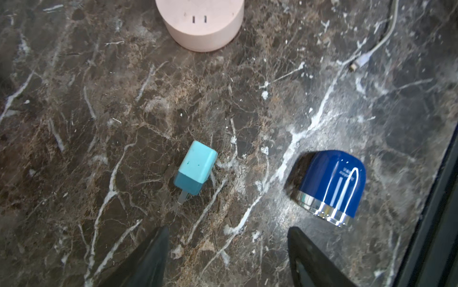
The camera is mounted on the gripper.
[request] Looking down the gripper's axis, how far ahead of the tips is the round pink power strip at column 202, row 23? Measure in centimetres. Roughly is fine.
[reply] 15 centimeters
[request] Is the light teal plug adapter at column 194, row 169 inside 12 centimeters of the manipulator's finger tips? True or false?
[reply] true
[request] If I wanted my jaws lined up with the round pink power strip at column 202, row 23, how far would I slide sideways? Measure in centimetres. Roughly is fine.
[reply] 3 centimeters left
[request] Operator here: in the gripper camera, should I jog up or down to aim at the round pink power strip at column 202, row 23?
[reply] up
